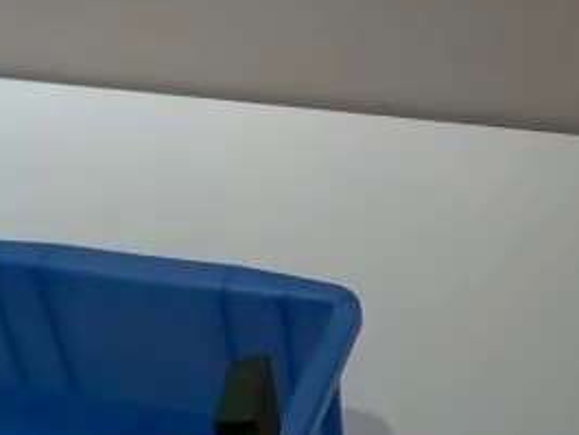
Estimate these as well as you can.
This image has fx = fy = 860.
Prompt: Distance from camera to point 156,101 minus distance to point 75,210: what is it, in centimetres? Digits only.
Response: 9.4

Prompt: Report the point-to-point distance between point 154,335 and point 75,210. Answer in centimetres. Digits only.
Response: 17.6

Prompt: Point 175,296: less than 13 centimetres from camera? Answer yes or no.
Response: no

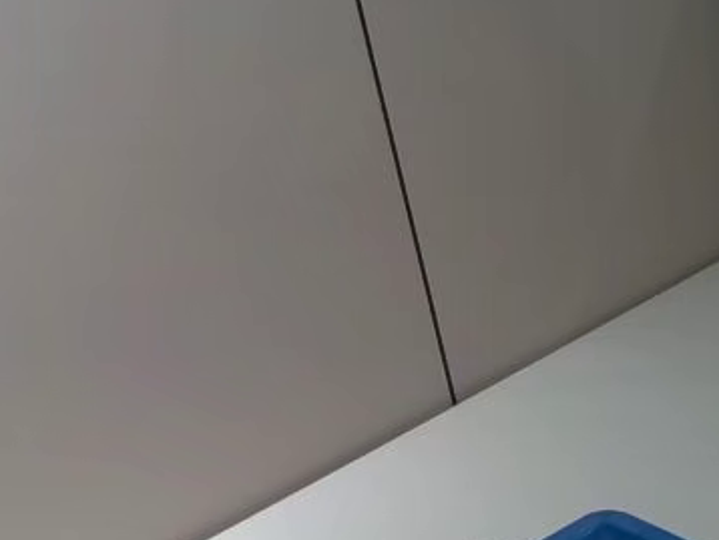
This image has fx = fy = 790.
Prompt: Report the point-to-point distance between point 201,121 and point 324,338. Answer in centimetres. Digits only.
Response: 18.2

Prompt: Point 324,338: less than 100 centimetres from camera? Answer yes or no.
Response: yes

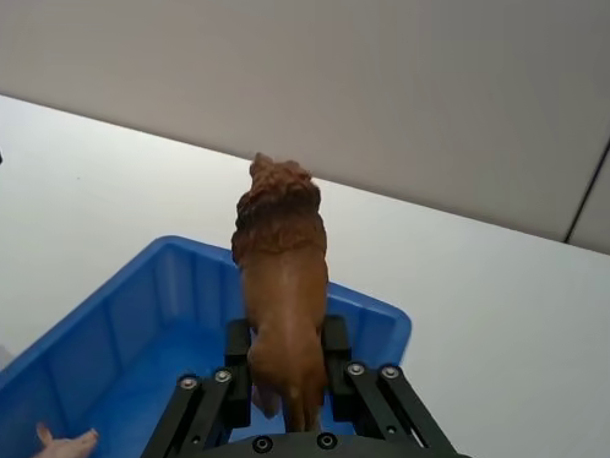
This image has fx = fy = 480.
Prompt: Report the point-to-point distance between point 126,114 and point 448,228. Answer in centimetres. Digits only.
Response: 43.9

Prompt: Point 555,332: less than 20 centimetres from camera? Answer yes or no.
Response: no

